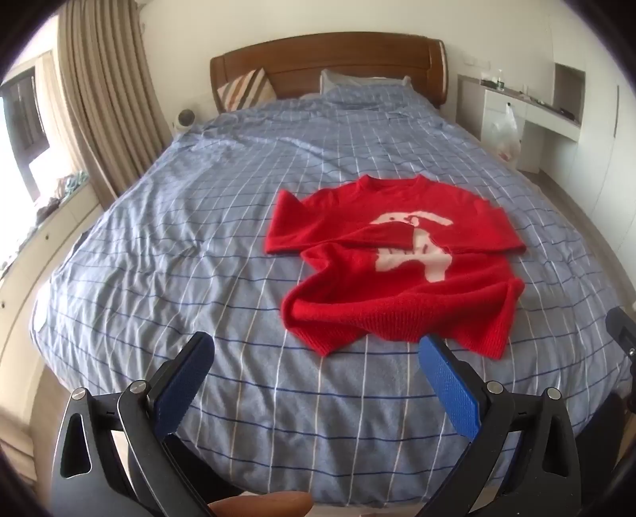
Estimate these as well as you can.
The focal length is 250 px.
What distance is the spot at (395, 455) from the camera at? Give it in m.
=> Around 0.197 m.
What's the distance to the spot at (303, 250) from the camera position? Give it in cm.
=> Around 37.3 cm.
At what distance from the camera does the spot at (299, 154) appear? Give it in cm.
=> Around 71.7 cm.
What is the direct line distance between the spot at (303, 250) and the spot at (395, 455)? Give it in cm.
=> Around 30.7 cm.
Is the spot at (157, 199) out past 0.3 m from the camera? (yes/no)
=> Yes.
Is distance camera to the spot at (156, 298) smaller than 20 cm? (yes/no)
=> No.
